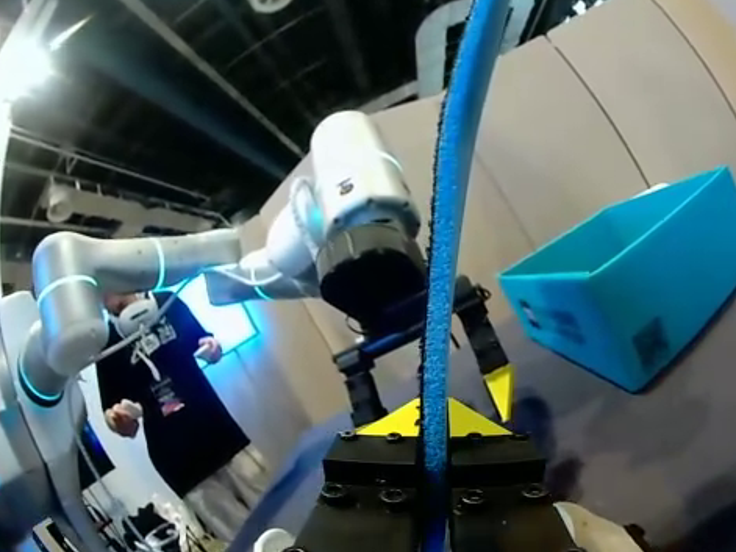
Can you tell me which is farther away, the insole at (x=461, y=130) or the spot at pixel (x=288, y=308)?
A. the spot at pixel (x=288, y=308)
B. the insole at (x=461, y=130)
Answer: A.
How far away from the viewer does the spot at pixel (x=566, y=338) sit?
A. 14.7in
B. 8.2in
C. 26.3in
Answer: A.
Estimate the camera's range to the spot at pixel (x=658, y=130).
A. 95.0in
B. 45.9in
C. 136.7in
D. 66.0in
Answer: B.
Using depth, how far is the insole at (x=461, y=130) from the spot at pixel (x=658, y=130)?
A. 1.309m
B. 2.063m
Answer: B.
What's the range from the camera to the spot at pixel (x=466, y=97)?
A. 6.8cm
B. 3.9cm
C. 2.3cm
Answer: A.
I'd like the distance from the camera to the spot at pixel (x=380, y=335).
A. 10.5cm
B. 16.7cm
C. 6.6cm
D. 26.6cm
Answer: D.
